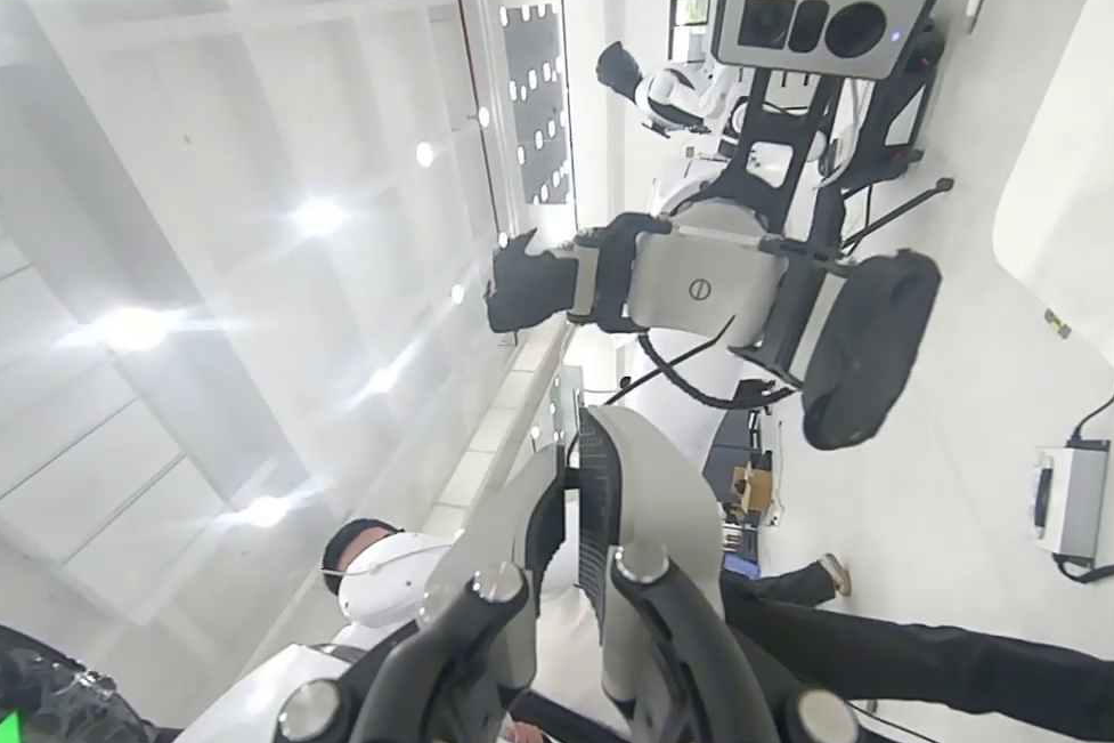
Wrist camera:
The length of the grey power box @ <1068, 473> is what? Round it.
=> Approximately 25 cm
